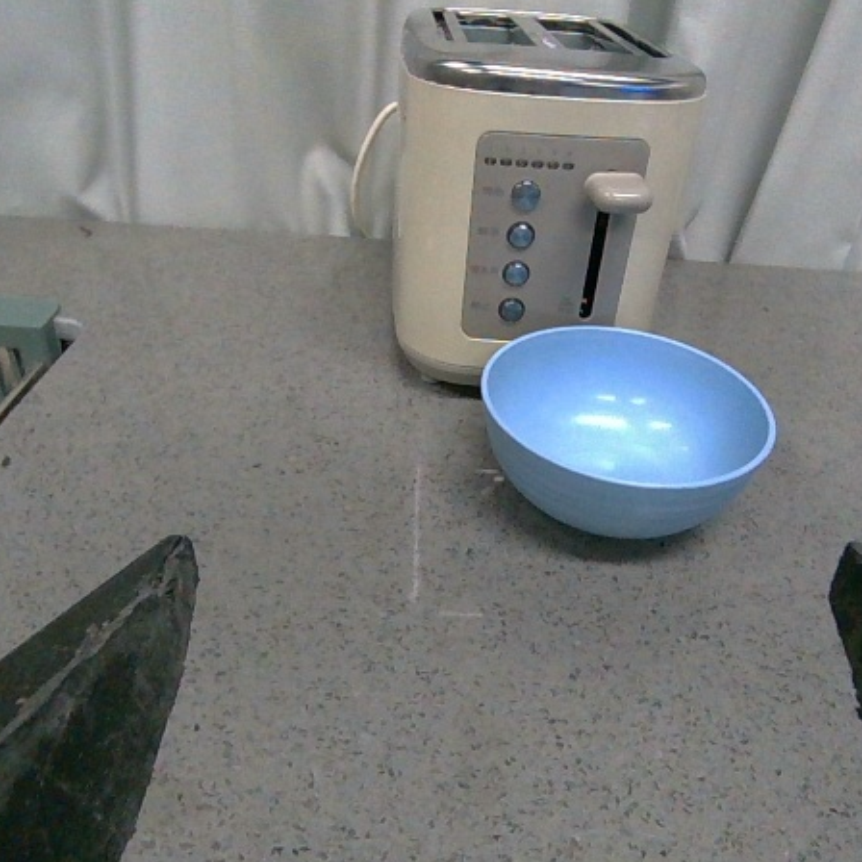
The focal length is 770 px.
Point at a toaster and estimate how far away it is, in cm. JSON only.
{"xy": [549, 124], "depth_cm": 37.0}
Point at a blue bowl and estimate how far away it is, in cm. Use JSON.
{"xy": [626, 431], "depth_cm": 42.1}
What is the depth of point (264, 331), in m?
0.525
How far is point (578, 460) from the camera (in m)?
0.408
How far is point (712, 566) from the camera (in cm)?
35.3
